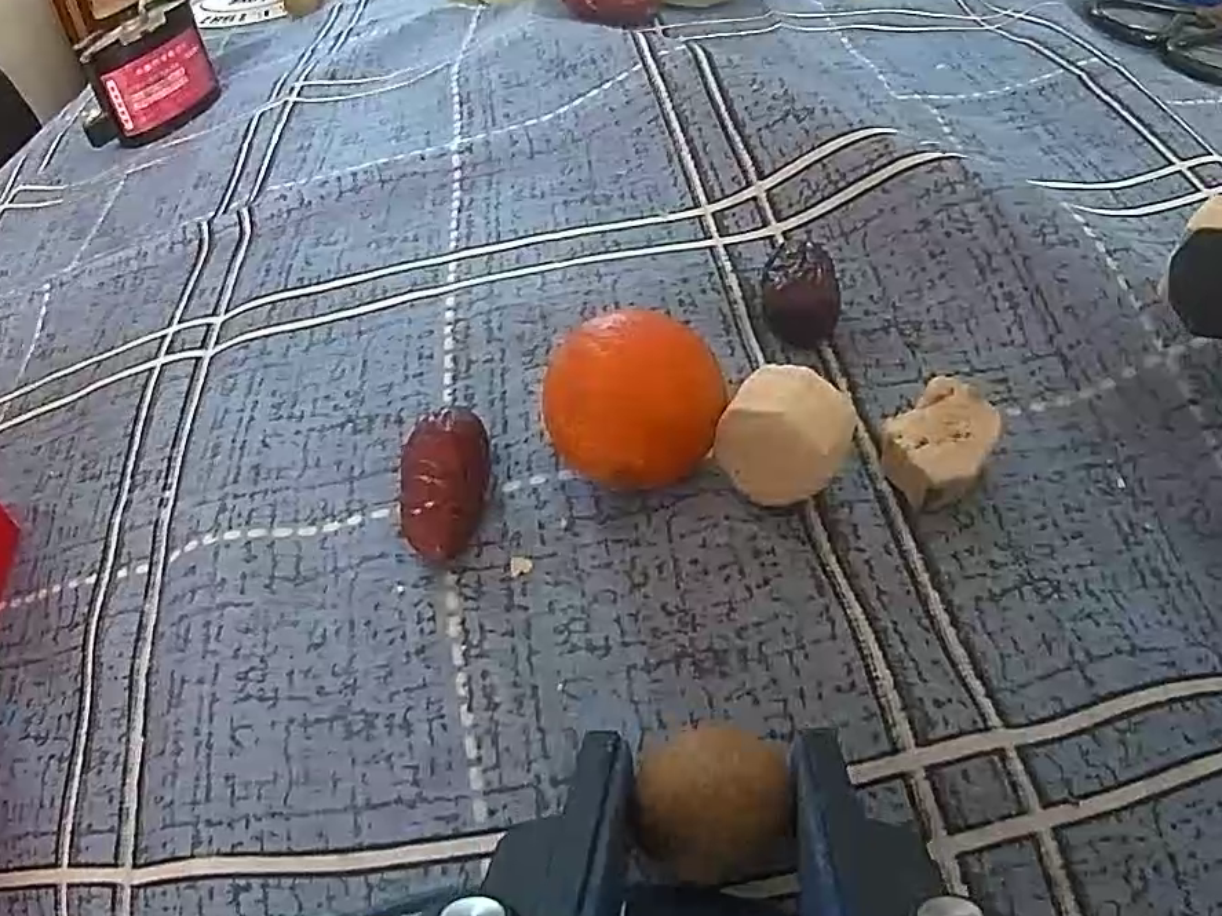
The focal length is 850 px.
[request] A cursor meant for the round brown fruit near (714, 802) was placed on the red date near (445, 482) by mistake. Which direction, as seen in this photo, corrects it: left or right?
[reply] right
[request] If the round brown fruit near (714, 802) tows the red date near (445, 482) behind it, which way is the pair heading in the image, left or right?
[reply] right
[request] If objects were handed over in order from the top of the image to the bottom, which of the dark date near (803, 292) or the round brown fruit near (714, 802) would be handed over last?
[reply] the round brown fruit
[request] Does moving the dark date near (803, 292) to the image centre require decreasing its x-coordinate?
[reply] yes
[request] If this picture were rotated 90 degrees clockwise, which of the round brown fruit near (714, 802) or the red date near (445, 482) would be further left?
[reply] the round brown fruit
